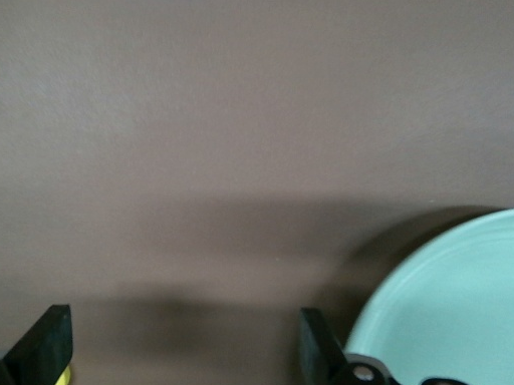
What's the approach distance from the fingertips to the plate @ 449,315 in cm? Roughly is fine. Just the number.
3
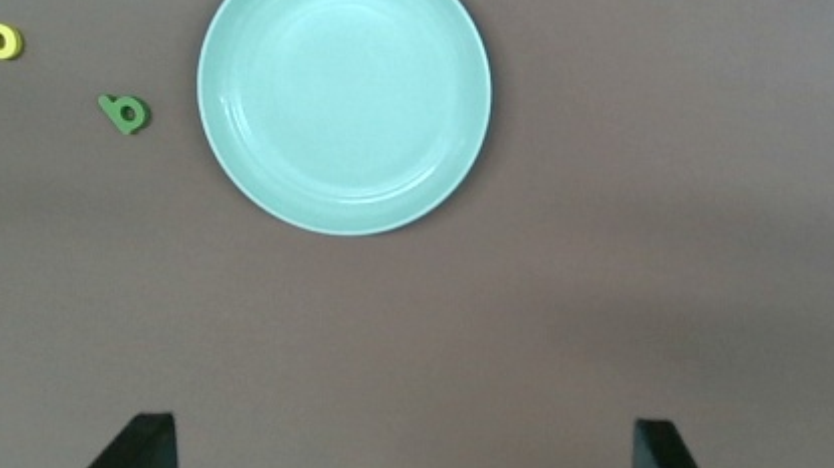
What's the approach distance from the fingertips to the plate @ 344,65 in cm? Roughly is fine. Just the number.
39
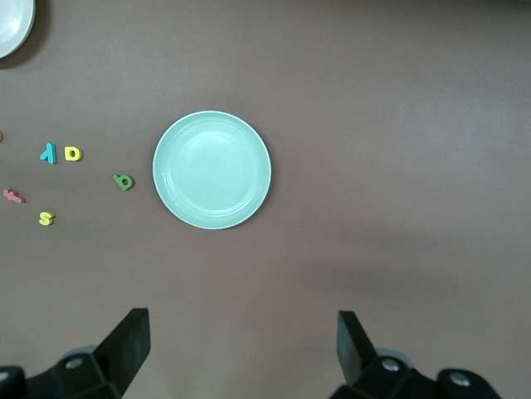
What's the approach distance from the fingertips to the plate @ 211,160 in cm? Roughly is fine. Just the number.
41
